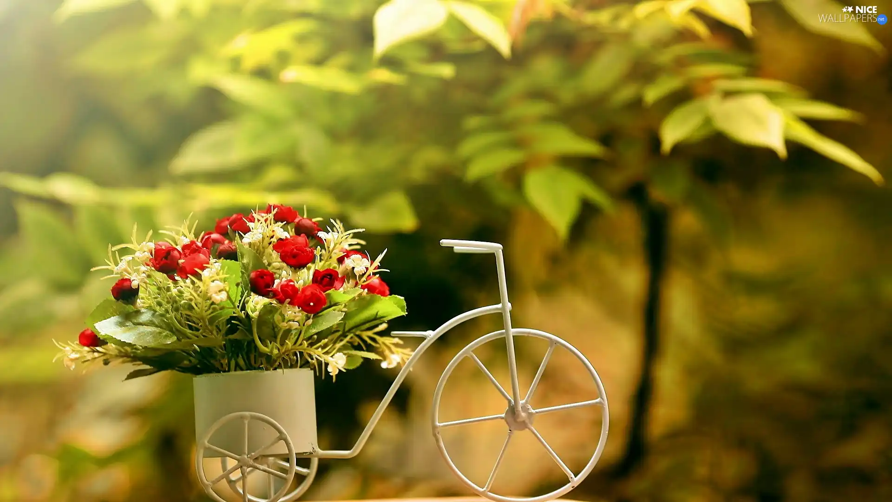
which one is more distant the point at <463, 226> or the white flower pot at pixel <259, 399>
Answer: point at <463, 226>
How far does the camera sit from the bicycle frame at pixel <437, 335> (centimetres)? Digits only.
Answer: 75.8
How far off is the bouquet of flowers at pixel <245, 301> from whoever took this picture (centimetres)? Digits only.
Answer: 72.9
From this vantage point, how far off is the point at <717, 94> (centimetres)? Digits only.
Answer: 100.4
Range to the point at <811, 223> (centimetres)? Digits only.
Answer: 98.5
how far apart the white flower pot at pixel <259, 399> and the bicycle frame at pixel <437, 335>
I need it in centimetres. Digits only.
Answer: 11.9
